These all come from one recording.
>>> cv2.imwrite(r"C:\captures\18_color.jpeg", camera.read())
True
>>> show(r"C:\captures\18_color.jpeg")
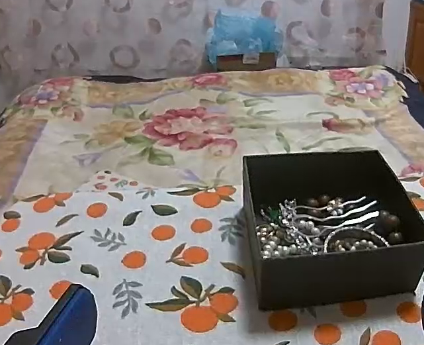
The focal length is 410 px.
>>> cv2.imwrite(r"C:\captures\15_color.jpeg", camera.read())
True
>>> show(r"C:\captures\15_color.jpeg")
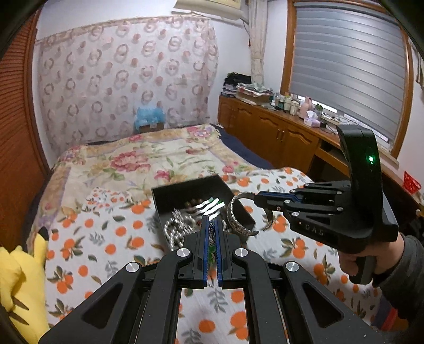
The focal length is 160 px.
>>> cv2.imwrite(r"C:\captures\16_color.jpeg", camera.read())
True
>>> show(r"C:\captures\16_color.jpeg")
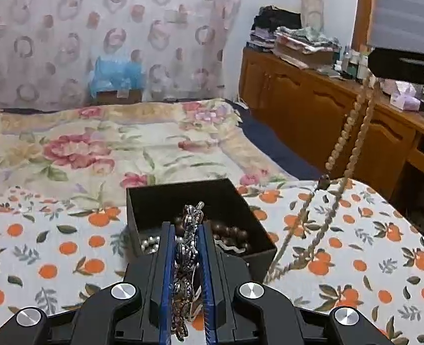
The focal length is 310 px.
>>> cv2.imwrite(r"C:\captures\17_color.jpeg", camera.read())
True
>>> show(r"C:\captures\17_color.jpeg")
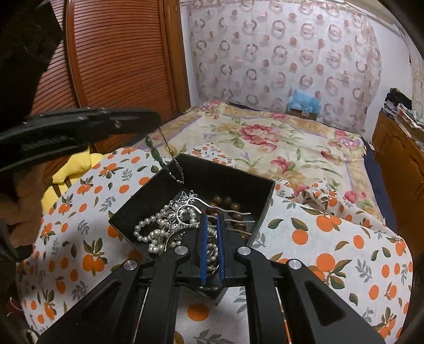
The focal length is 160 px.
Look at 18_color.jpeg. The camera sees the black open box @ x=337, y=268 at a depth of 0.26 m.
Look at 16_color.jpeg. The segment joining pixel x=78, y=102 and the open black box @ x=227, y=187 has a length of 1.91 m.
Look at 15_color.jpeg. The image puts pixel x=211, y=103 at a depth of 2.11 m.
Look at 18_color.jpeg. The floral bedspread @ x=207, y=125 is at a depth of 1.18 m.
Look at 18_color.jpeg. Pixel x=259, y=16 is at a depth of 2.02 m.
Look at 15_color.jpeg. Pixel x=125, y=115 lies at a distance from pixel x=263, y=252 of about 2.01 m.
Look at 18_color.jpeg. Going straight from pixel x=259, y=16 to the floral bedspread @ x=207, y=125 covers 1.12 m.
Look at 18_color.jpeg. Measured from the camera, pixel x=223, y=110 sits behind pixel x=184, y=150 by 0.21 m.
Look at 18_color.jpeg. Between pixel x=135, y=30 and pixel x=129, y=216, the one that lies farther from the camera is pixel x=135, y=30.
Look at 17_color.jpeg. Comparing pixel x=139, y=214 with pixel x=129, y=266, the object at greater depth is pixel x=139, y=214.
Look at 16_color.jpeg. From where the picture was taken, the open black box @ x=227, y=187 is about 0.38 m away.
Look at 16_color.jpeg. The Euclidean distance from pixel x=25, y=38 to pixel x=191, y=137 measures 1.34 m.
